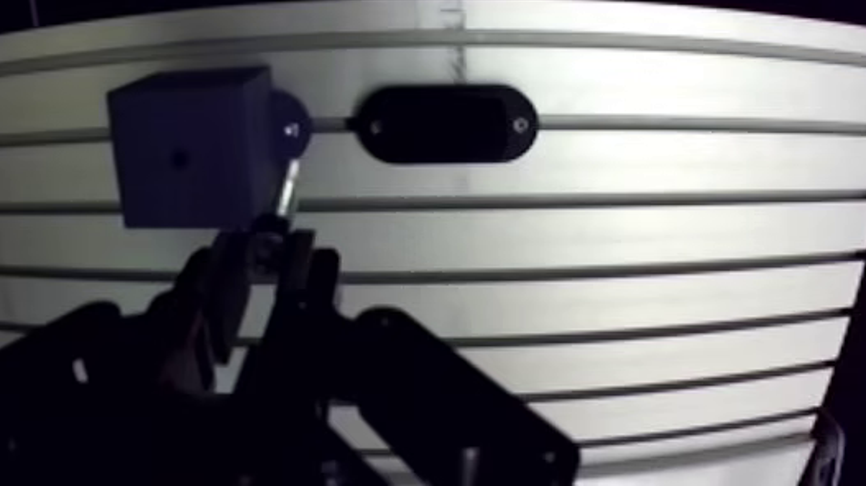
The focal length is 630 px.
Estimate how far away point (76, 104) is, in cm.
37.0
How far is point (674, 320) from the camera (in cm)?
40.4
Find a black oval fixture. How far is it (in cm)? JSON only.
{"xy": [424, 125], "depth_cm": 35.4}
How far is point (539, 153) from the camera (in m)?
0.370
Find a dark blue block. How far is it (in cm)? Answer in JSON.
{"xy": [198, 165], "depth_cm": 30.7}
